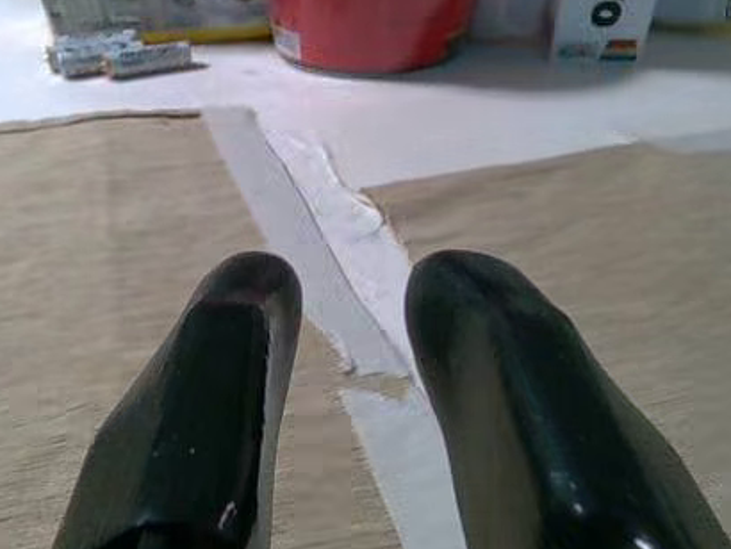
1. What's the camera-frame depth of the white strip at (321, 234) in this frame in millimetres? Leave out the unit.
235
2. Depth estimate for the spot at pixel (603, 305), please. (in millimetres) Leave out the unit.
202
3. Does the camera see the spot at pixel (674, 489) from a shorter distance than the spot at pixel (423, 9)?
Yes
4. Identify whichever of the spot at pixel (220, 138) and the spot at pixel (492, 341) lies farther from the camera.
spot at pixel (220, 138)
